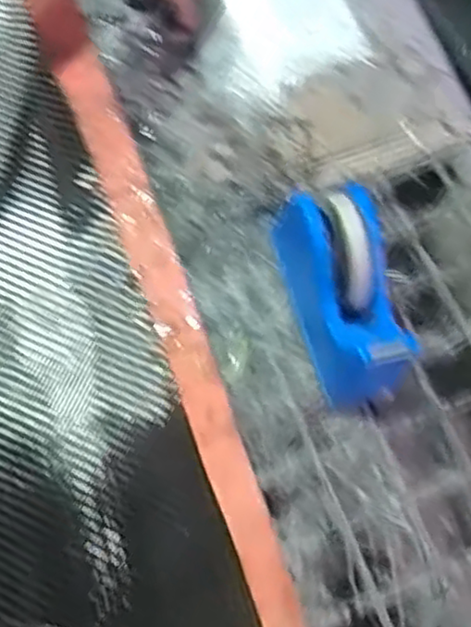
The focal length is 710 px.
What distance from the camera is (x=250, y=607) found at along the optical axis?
1.318 feet

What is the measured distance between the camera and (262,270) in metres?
0.603

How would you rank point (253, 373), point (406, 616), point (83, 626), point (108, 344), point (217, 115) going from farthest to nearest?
1. point (217, 115)
2. point (253, 373)
3. point (406, 616)
4. point (108, 344)
5. point (83, 626)

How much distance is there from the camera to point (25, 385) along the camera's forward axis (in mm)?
450

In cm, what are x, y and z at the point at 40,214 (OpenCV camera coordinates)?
(-13.2, -6.7, 47.1)

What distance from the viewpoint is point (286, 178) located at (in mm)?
631

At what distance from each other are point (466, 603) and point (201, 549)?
0.217m

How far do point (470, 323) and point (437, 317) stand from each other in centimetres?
2.7

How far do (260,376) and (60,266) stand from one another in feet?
0.622

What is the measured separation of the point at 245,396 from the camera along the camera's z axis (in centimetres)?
56.5

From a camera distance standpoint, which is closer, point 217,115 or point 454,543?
point 454,543

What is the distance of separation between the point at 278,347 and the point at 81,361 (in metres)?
0.183

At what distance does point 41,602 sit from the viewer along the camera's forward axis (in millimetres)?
412

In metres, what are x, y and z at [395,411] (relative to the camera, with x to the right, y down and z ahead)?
(0.126, 0.077, 0.562)

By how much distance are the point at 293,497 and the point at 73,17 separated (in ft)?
1.320

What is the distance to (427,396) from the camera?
0.570 metres

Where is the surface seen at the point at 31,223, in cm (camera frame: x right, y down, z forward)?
(-13.8, -6.1, 47.2)

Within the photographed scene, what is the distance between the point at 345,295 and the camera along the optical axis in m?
0.534

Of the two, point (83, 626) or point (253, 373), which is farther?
point (253, 373)

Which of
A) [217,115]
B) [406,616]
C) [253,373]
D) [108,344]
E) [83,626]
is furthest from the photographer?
[217,115]

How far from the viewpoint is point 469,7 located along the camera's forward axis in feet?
4.198

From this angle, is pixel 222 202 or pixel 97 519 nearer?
pixel 97 519

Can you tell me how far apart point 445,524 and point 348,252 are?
21.3 centimetres
